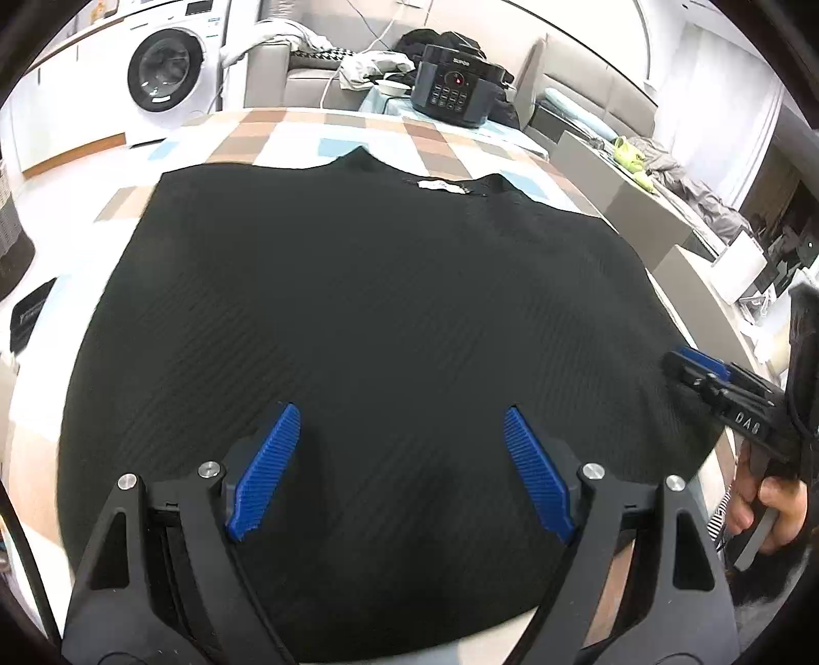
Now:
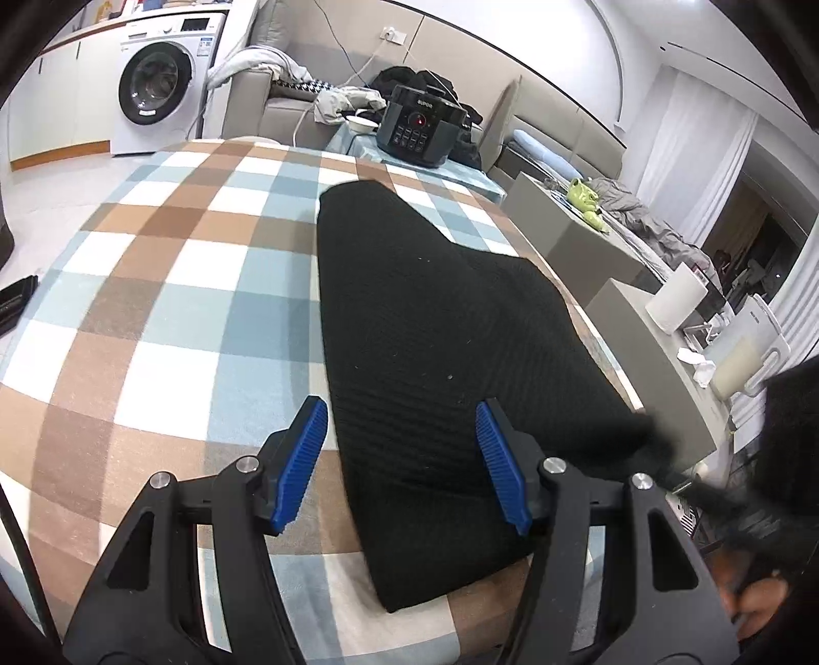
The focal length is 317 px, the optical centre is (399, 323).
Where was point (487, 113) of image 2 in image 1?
[517, 72]
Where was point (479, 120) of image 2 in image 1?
[510, 79]
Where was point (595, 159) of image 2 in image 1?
[628, 117]
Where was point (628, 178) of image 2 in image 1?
[662, 137]
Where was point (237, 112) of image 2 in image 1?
[257, 87]
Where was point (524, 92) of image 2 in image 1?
[552, 51]
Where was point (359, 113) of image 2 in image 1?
[387, 76]
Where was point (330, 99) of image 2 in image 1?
[355, 65]
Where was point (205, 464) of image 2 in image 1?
hidden
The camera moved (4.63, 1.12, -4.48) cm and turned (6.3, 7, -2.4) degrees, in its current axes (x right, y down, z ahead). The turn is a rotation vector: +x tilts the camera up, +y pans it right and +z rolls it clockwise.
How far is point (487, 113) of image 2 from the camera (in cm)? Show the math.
Match in image 1: (517, 72)
Lens distortion: too large to triangulate
Depth ≈ 259.9 cm
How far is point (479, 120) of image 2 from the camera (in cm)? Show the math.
Match in image 1: (510, 79)
Lens distortion: too large to triangulate
Depth ≈ 197.0 cm
